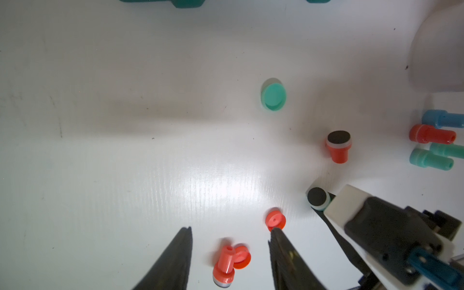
Query: Holding the uncapped orange stamp @ (337, 148) still, which way must the gripper be shifted, left or right as the camera sees it, to end up at the uncapped orange stamp @ (337, 148)?
Result: right
Query: If a visual-servo error is the uncapped orange stamp @ (337, 148)'s pixel position minus the orange cap @ (243, 256)'s, does the x part of that error point left or right?
Result: right
